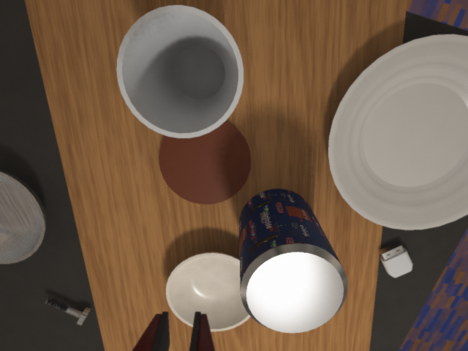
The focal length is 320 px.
* **the can @ (x=287, y=264) ahead of fingertips along the approach axis:** 92 millimeters.
* **the bowl @ (x=19, y=220) offset from gripper (L/R):** Left by 195 millimeters.
* **range to the coaster @ (x=206, y=164):** 300 millimeters.
* **TCP to the plate @ (x=406, y=136) along tool axis:** 195 millimeters.
* **forward distance from the jaw tips along the gripper's axis to the bowl @ (x=19, y=220):** 203 millimeters.
